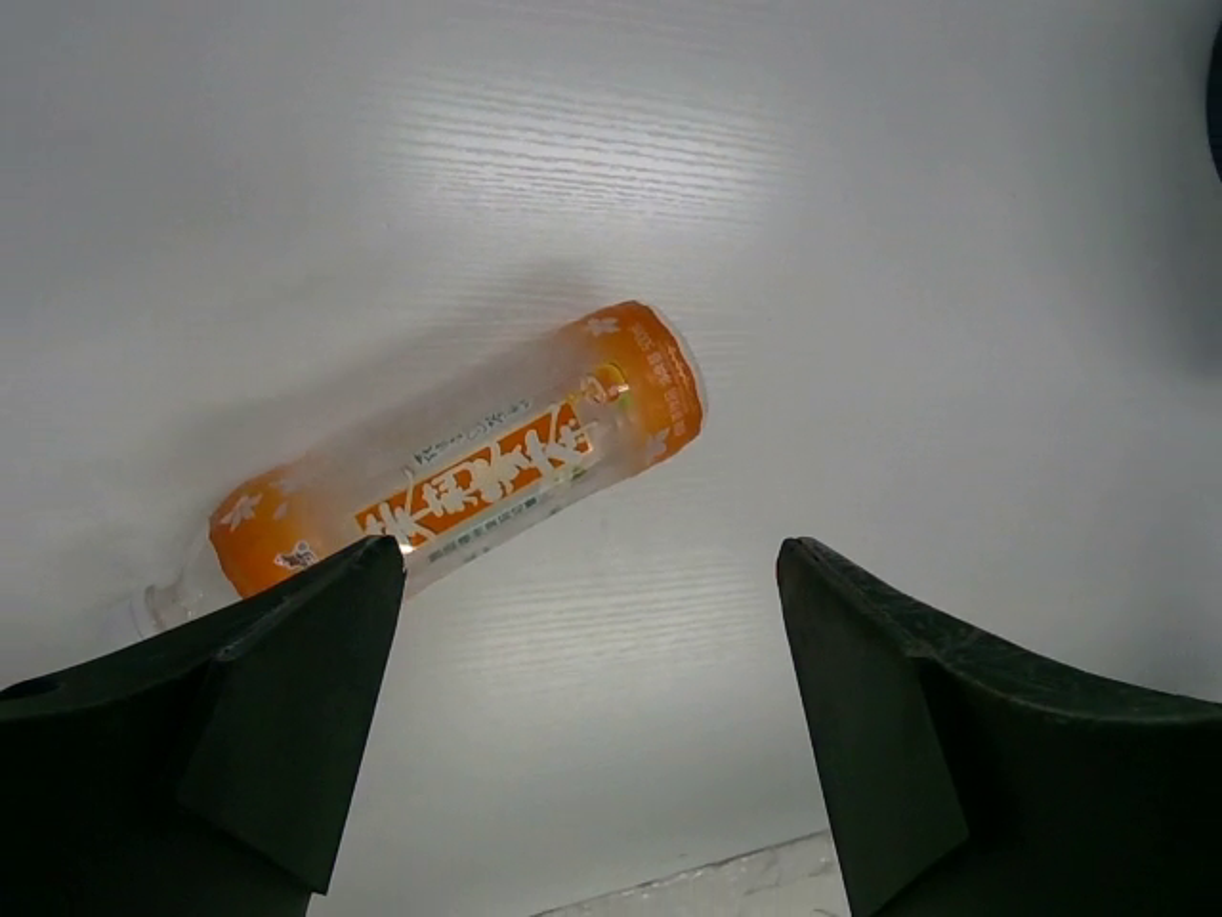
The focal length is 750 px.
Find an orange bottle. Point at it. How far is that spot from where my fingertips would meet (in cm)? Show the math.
Where the fingertips would meet: at (587, 551), depth ≈ 14.9 cm
Orange bottle: at (461, 476), depth ≈ 25.5 cm
Ahead = object depth - fingertip depth = 25.5 - 14.9 = 10.6 cm
Right of the fingertips ≈ -4.7 cm
Down from the fingertips ≈ -1.4 cm
Straight-line distance = sqrt(ahead^2 + right^2 + down^2) = sqrt(10.6^2 + (-4.7)^2 + (-1.4)^2) = 11.7 cm
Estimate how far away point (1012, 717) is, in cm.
6.4
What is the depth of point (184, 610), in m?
0.282
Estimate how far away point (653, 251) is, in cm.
33.1
